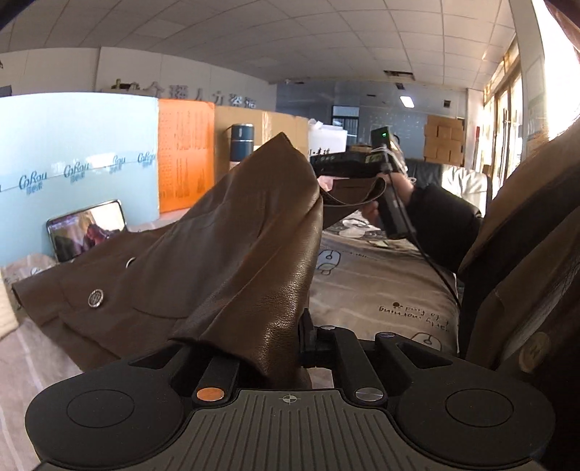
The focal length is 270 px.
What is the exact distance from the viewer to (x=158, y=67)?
3.130 metres

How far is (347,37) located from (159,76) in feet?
9.229

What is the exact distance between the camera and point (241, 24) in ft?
8.055

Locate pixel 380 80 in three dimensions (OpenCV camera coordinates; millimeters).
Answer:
(1765, -3293, 4423)

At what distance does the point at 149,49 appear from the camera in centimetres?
280.0

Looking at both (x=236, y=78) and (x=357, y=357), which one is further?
(x=236, y=78)

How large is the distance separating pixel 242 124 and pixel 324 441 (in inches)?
27.52

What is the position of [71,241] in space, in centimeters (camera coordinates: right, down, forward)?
(-32.2, -0.9, 30.0)

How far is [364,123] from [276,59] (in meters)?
2.127

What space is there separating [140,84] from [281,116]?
3.673m

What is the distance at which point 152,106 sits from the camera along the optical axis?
0.413 meters

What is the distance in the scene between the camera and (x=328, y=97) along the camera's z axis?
504.9 centimetres

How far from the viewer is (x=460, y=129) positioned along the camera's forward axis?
10.027 ft

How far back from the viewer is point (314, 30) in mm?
2624

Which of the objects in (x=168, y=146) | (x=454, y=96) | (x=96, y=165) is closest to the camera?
(x=96, y=165)

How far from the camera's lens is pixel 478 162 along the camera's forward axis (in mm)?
3590

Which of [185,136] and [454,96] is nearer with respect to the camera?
[185,136]

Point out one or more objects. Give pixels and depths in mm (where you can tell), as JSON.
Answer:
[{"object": "printed bedspread", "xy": [380, 290]}, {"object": "phone", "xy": [86, 228], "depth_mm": 327}, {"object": "brown leather jacket", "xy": [202, 260]}]
